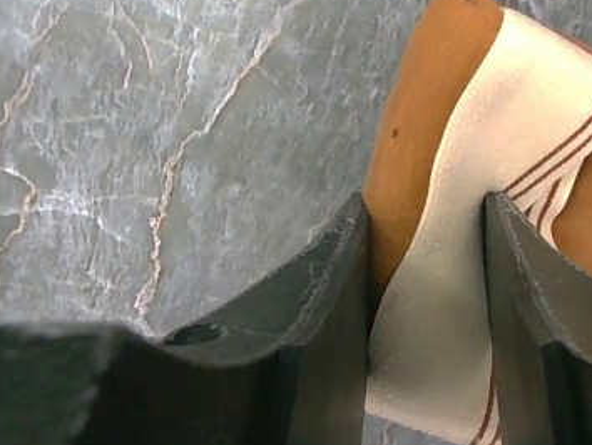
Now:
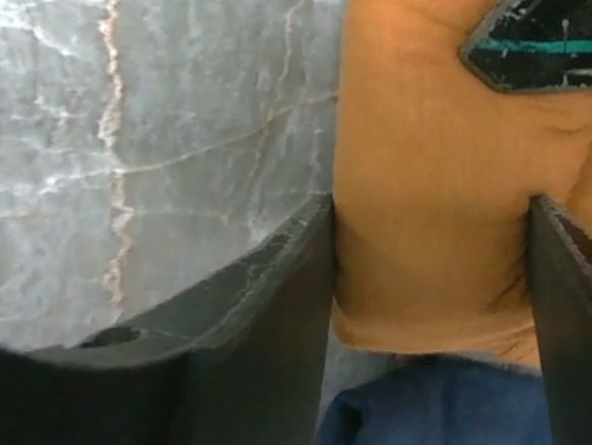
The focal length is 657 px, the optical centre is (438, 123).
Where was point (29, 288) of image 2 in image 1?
hidden
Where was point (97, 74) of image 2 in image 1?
[142, 258]
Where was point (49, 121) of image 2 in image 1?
[96, 288]
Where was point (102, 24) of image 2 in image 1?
[153, 220]
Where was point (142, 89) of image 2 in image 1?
[177, 274]
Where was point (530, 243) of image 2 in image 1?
on the gripper
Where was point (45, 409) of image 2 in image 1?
on the gripper
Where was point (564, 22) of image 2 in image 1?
moved
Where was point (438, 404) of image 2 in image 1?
out of view
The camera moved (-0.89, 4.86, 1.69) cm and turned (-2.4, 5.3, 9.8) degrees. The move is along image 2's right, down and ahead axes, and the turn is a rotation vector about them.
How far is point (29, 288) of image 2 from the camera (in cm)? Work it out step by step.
In image 1: hidden, so can't triangulate
Estimated depth: about 14.4 cm
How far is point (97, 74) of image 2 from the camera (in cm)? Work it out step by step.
In image 1: (142, 258)
Lens distortion: small
Without the rotation = (142, 258) rotated by (2.4, -5.3, -9.8) degrees = (96, 290)
Shift in y = 290 - 74 = 216 px
Pixels from centre = 290 - 123 = 167 px
Depth = (focal length * move down - pixels from centre * move ahead) / shift = (657 * 4.86 - 167 * 1.69) / 216 = (3193.02 - 282.23) / 216 = 2910.79 / 216 = 13.5 cm
